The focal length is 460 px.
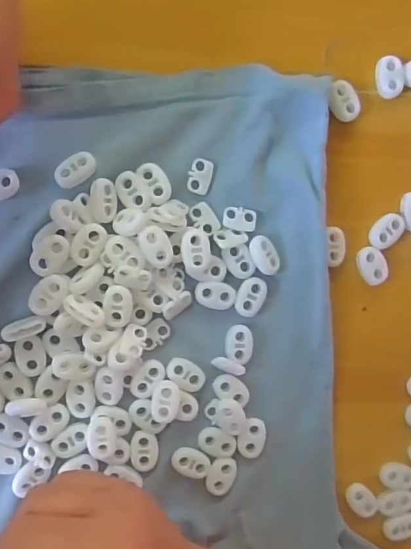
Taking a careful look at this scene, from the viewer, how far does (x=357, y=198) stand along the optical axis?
27.5 centimetres

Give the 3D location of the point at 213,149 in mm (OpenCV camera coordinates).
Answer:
(4, -67, 255)

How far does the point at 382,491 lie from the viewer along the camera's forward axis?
280 mm

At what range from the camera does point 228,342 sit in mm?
257

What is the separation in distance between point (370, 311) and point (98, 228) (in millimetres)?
162

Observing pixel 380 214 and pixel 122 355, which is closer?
pixel 122 355

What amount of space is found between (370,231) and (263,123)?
8.6 centimetres

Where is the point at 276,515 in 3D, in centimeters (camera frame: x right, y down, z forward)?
(4.1, 14.1, 26.6)

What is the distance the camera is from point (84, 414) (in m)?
0.242

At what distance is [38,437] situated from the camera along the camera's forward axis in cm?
23.8

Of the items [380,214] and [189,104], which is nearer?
[189,104]

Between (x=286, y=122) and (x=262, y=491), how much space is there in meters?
0.207

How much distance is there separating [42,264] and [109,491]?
0.115m

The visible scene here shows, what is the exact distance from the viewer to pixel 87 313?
0.228 meters

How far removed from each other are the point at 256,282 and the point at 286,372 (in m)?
0.056

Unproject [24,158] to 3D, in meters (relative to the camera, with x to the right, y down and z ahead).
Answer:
(-0.094, -0.060, 0.239)

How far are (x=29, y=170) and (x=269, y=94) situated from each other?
13.2 cm

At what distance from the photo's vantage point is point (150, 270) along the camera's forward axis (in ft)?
0.803

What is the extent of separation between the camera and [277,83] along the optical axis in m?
0.252

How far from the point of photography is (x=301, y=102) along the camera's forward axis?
253 millimetres
